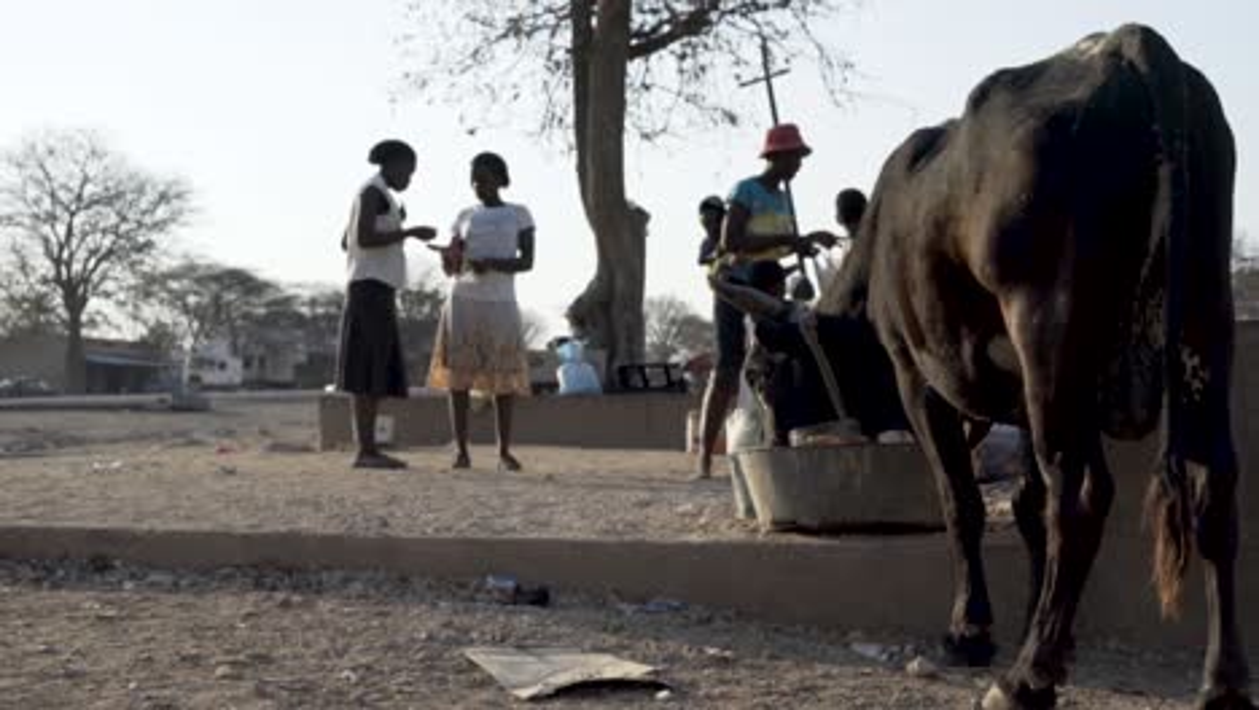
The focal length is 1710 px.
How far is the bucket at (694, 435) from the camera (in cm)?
1168.0
